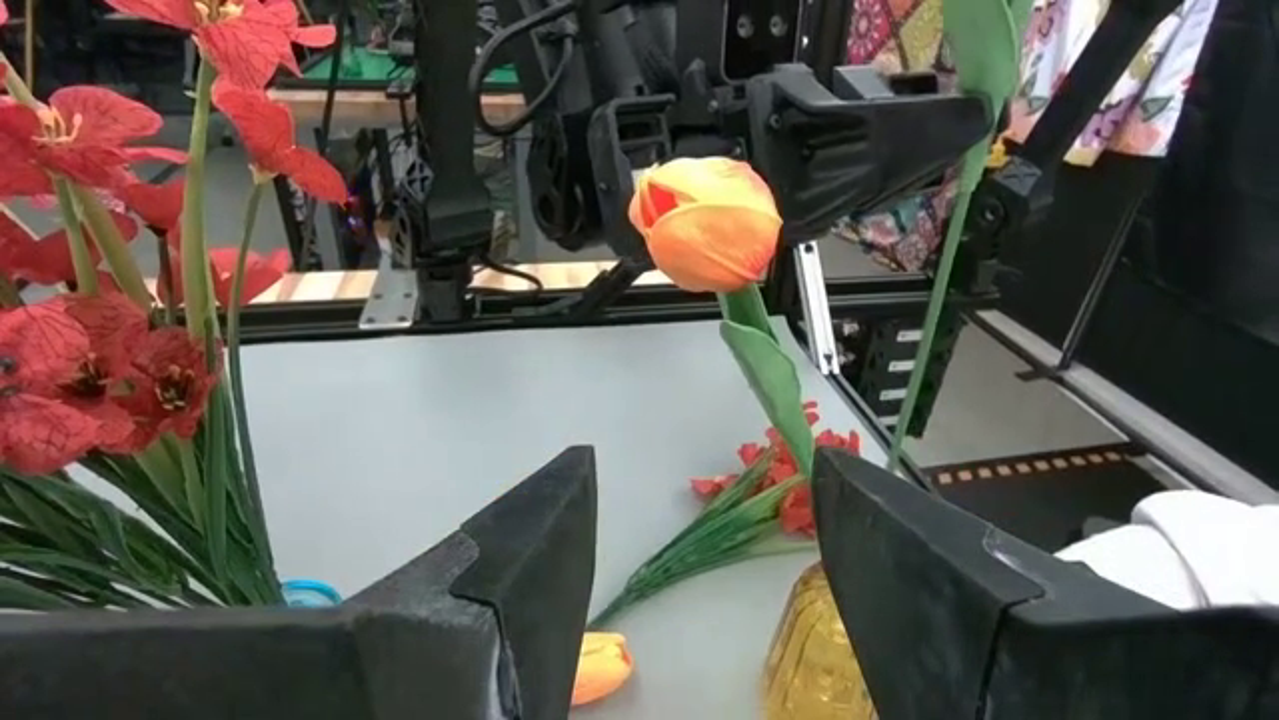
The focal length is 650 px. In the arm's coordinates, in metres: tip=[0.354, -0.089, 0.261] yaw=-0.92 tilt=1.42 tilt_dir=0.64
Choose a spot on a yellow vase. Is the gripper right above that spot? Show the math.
Yellow vase: at (814, 687)
Going straight down, the gripper lands: below the picture
Offset right in the picture ≈ 0.086 m
Offset up in the picture ≈ 0.119 m
Picture right, in the arm's axes = (cos(yaw), sin(yaw)) = (cos(-0.92), sin(-0.92)) = (0.606, -0.796)
Picture up, in the arm's axes = (-sin(yaw), cos(yaw)) = (0.796, 0.606)
Move = offset right * picture right + offset up * picture up = 0.086 * (0.606, -0.796) + 0.119 * (0.796, 0.606) = (0.147, 0.004) m
New position = tip + move = (0.354, -0.089) + (0.147, 0.004) = (0.501, -0.085) m
Length of the move = sqrt(0.147^2 + 0.004^2) = 0.147 m
Lined up (within 0.02 m)? 0.147 >= 0.02, so no
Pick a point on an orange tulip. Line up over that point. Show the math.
Orange tulip: at (704, 209)
Going straight down, the gripper lands: below the picture
Offset right in the picture ≈ 0.001 m
Offset up in the picture ≈ 0.064 m
Picture right, in the arm's axes = (cos(yaw), sin(yaw)) = (cos(-0.92), sin(-0.92)) = (0.606, -0.796)
Picture up, in the arm's axes = (-sin(yaw), cos(yaw)) = (0.796, 0.606)
Move = offset right * picture right + offset up * picture up = 0.001 * (0.606, -0.796) + 0.064 * (0.796, 0.606) = (0.052, 0.038) m
New position = tip + move = (0.354, -0.089) + (0.052, 0.038) = (0.406, -0.051) m
Length of the move = sqrt(0.052^2 + 0.038^2) = 0.064 m
Lined up before moving (within 0.02 m)? 0.064 >= 0.02, so no
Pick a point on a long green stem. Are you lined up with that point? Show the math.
Long green stem: at (196, 293)
Going straight down, the gripper lands: below the picture
Offset right in the picture ≈ -0.113 m
Offset up in the picture ≈ 0.047 m
Picture right, in the arm's axes = (cos(yaw), sin(yaw)) = (cos(-0.92), sin(-0.92)) = (0.606, -0.796)
Picture up, in the arm's axes = (-sin(yaw), cos(yaw)) = (0.796, 0.606)
Move = offset right * picture right + offset up * picture up = -0.113 * (0.606, -0.796) + 0.047 * (0.796, 0.606) = (-0.031, 0.118) m
New position = tip + move = (0.354, -0.089) + (-0.031, 0.118) = (0.323, 0.029) m
Length of the move = sqrt((-0.031)^2 + 0.118^2) = 0.122 m
Lined up (within 0.02 m)? 0.122 >= 0.02, so no
